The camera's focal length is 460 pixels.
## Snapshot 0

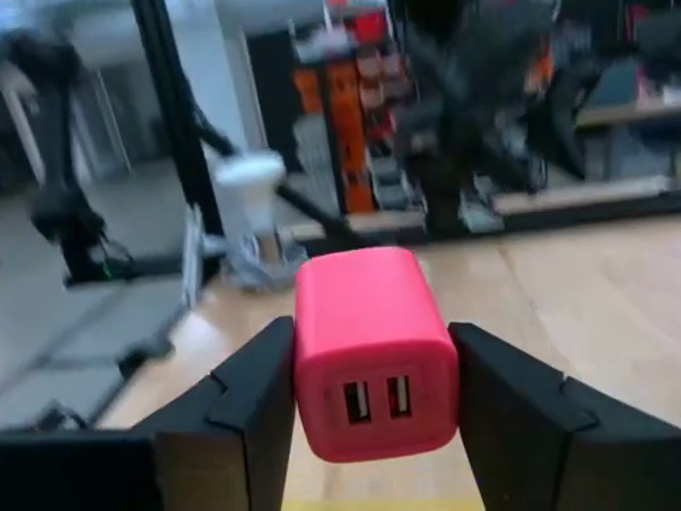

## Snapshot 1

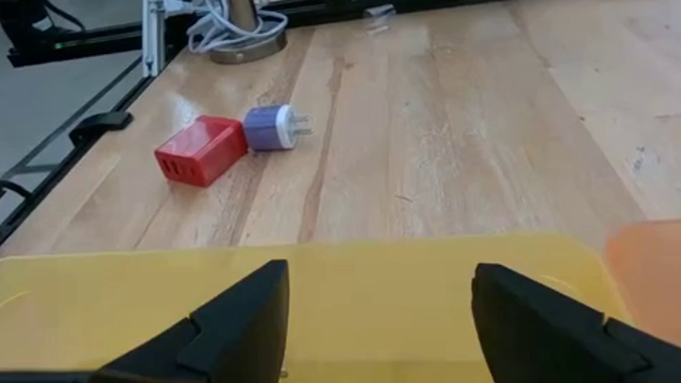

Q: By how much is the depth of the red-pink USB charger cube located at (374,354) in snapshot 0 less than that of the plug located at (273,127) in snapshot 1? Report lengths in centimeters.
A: 26.7
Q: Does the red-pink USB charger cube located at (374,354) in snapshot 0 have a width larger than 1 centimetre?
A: Yes.
